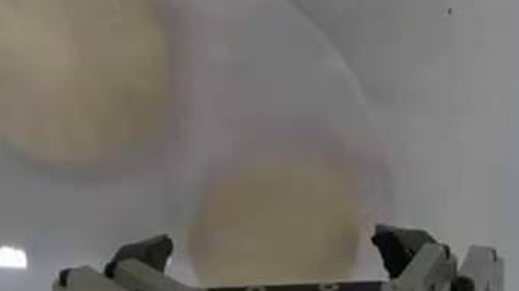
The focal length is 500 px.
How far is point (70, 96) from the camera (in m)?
0.205
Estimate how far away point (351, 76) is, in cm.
25.1
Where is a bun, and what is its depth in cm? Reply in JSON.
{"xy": [275, 217], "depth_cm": 23.4}
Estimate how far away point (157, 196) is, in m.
0.220
